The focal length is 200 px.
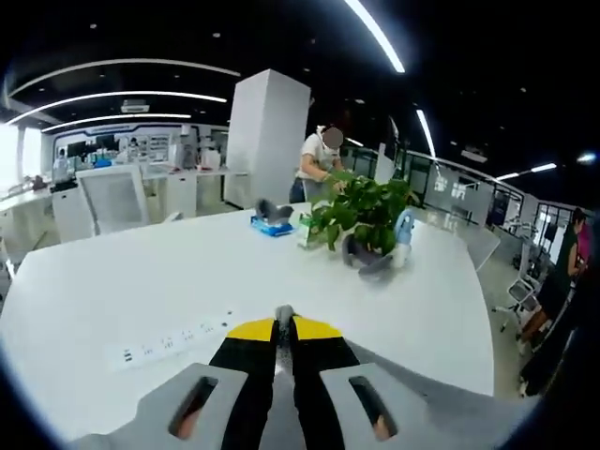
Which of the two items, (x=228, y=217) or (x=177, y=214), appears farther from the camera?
(x=177, y=214)

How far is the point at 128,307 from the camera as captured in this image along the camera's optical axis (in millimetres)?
288

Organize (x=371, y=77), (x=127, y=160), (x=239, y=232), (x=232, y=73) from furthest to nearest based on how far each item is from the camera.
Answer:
(x=232, y=73), (x=371, y=77), (x=127, y=160), (x=239, y=232)

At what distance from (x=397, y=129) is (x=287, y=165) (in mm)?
2166

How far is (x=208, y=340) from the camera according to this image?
284mm

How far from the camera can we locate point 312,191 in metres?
1.524

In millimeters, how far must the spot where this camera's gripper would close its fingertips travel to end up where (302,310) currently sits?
304

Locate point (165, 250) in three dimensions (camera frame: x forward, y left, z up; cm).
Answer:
(53.0, 38.9, -7.1)

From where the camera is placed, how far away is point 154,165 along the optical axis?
250.5 cm

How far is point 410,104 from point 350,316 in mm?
4273

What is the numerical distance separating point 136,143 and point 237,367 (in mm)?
6885

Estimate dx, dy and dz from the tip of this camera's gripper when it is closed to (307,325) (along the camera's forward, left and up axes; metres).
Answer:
(-0.032, -0.011, 0.001)

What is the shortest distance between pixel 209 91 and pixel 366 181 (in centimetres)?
504.6

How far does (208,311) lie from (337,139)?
142.9 centimetres

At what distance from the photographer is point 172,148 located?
115.09 inches

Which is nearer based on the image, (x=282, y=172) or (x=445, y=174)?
(x=282, y=172)

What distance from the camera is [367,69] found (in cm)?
222.4

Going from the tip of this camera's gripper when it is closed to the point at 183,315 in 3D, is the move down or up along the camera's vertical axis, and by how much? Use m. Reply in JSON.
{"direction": "down", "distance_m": 0.121}

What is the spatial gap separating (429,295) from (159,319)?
699mm

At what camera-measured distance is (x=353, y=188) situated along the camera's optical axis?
2.070 feet

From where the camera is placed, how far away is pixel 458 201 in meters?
4.162

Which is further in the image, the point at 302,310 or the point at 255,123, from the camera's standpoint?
the point at 255,123

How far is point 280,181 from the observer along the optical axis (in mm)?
3512

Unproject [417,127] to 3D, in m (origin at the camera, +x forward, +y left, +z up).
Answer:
(3.700, -3.146, 2.496)

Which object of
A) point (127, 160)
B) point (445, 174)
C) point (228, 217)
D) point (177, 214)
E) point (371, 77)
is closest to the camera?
point (228, 217)

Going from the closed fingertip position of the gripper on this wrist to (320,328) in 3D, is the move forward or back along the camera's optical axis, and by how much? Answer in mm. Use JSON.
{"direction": "back", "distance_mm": 35}

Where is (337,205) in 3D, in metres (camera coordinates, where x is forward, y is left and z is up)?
(0.626, -0.153, 0.071)
